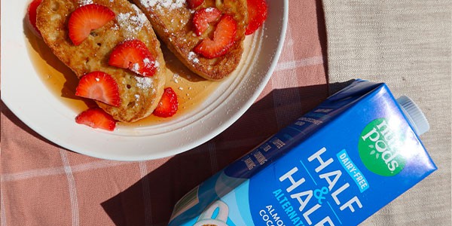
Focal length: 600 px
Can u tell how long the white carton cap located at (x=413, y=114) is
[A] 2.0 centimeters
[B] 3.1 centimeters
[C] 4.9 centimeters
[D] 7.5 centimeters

[B]

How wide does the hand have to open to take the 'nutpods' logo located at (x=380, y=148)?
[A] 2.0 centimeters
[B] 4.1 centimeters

[B]

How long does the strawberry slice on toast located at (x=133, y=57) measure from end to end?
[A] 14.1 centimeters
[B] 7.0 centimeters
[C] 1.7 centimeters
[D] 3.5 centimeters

[D]

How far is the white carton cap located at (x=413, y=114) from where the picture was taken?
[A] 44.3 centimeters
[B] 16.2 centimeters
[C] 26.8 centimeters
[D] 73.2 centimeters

[A]

